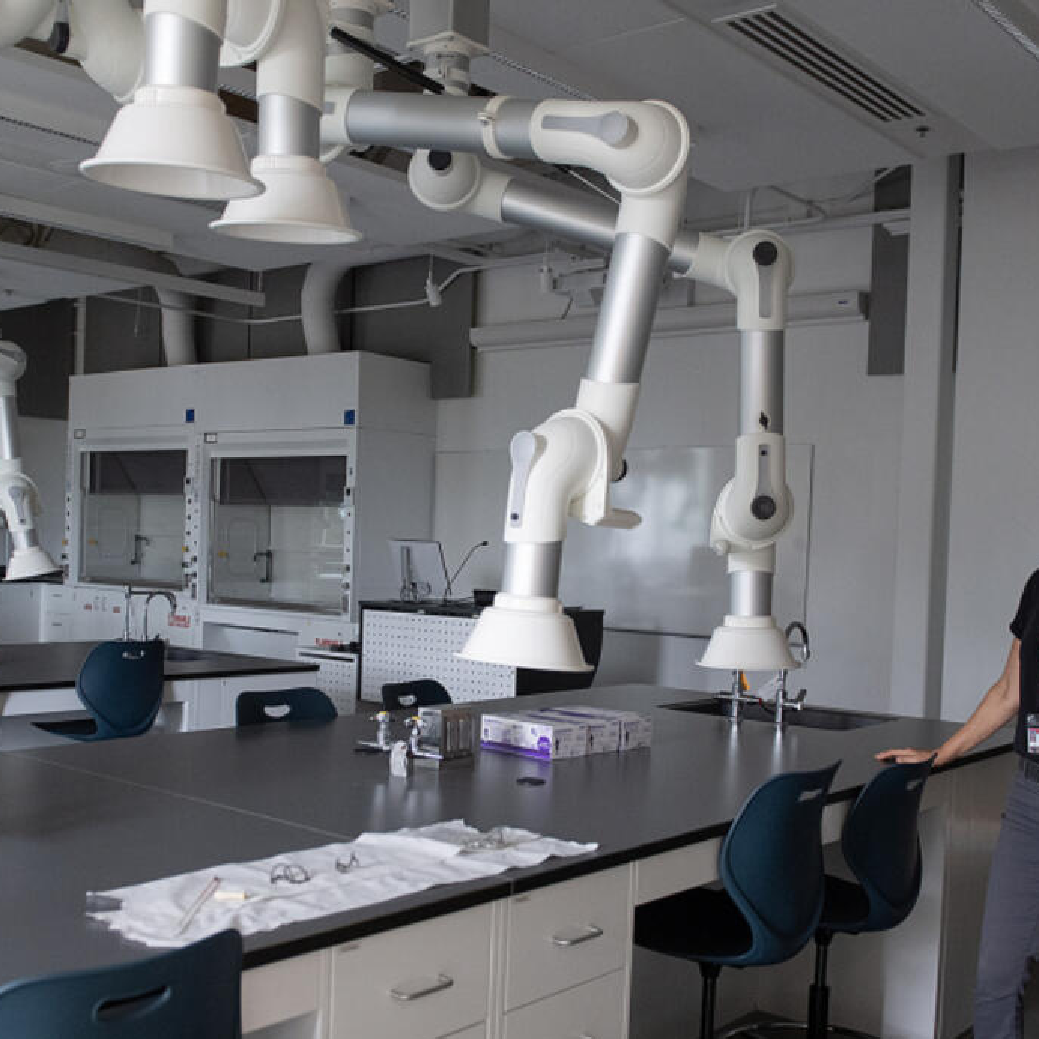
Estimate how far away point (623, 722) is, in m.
3.388
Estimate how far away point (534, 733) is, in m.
3.199
